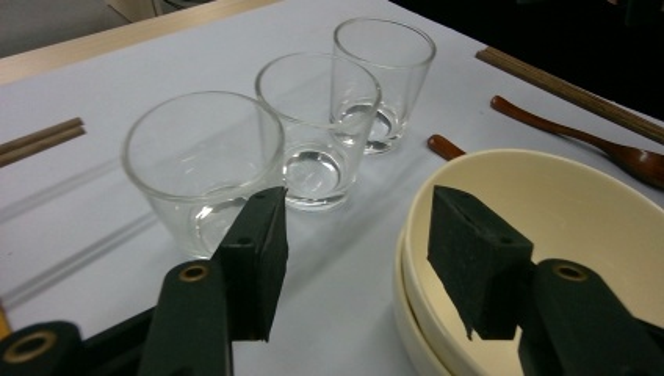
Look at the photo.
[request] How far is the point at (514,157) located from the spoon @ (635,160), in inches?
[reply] 8.4 inches
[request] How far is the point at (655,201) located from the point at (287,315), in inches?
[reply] 12.4 inches
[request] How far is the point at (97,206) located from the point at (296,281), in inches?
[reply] 5.8 inches
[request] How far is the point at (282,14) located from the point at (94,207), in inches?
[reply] 13.0 inches
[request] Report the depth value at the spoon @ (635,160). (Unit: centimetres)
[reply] 29.3 centimetres
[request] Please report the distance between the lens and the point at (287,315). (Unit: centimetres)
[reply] 19.5 centimetres
